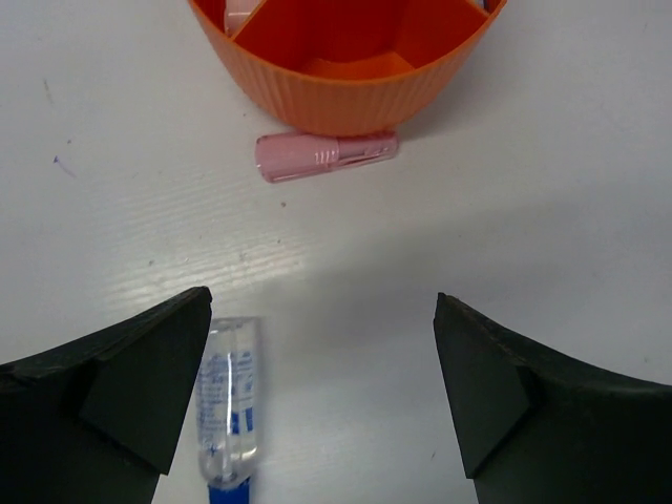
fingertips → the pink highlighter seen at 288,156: 119 mm
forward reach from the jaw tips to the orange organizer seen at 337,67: 146 mm
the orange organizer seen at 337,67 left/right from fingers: Right: 6 mm
